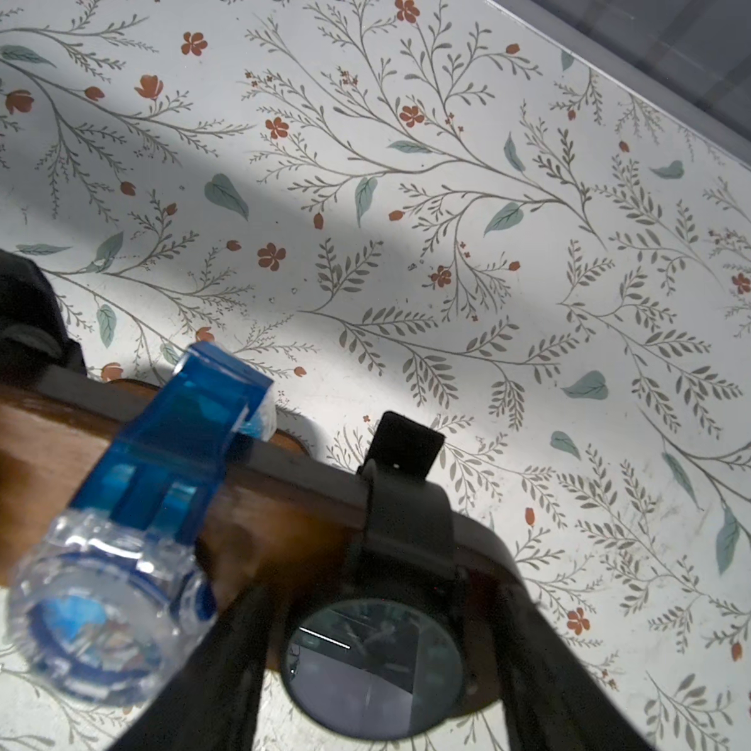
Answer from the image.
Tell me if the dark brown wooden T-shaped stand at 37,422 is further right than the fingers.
Nope.
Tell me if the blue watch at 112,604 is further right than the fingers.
Nope.
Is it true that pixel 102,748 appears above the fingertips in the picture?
Nope.
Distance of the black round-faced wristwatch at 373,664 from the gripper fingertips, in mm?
About 11 millimetres.
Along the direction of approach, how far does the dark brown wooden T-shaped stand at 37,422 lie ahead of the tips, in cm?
About 0.9 centimetres.
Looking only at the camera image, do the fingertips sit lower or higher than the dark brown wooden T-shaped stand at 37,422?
Lower.
